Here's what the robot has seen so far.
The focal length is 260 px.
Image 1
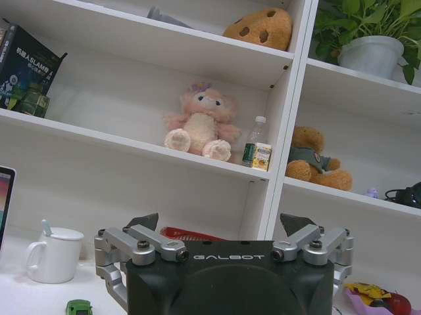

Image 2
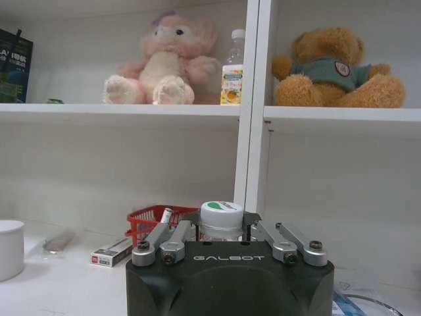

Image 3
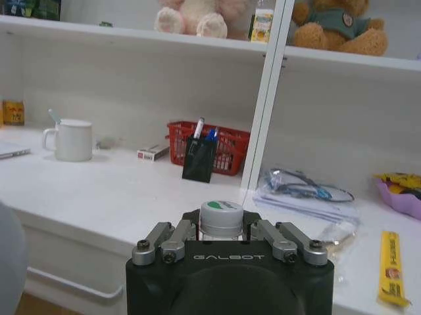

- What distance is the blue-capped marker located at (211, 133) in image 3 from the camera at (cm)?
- 62.6 centimeters.
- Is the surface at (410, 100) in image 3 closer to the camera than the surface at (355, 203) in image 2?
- No.
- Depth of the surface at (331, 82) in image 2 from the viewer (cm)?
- 48.5 centimeters.
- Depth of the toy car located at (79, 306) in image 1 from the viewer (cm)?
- 42.6 centimeters.
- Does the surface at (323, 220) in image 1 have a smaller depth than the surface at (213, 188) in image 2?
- No.
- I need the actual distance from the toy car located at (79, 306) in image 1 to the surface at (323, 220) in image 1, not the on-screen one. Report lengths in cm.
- 79.3 centimeters.
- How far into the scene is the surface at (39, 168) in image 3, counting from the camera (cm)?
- 57.6 centimeters.
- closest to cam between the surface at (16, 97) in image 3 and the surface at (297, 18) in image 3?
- The surface at (297, 18) in image 3.
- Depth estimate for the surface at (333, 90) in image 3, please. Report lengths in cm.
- 77.2 centimeters.
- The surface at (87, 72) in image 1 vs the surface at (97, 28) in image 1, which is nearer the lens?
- The surface at (97, 28) in image 1.
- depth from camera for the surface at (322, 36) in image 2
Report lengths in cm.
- 51.2 centimeters.
